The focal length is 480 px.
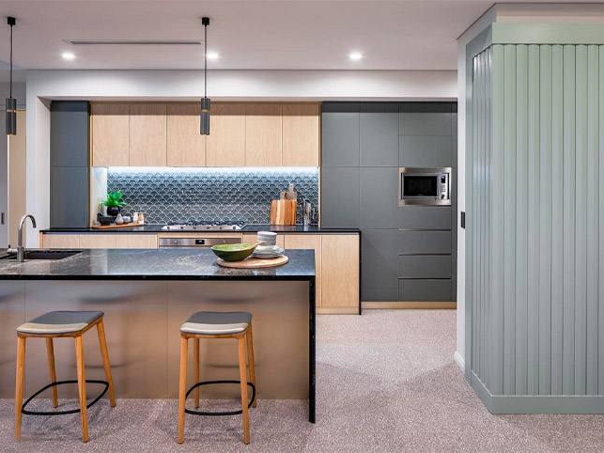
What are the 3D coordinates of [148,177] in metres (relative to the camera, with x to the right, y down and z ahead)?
(-1.81, -0.58, 5.67)

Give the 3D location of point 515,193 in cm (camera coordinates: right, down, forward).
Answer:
(127, -20, 283)

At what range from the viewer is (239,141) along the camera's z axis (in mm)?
5247

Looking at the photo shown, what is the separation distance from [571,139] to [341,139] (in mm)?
2699

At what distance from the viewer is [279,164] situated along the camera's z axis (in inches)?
207

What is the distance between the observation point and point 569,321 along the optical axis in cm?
283

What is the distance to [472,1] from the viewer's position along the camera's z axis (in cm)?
299

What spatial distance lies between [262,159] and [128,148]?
1477 mm

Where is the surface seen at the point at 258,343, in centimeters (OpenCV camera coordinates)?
(-27, 72, 295)

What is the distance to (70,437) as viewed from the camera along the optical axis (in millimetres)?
2503

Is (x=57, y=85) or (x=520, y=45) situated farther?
(x=57, y=85)

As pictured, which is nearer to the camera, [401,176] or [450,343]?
[450,343]

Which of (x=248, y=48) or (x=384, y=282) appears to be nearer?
(x=248, y=48)

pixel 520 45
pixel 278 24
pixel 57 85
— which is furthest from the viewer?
pixel 57 85

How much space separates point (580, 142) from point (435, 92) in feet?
7.61

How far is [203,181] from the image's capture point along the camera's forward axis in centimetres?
568

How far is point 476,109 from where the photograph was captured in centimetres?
312

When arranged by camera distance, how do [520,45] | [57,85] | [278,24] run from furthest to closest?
[57,85], [278,24], [520,45]

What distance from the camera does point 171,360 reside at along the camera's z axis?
2957mm

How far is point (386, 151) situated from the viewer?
520 cm

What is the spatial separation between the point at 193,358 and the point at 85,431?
2.30 ft

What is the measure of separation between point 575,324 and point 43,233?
4874 millimetres

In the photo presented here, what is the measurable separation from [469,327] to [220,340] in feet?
5.54
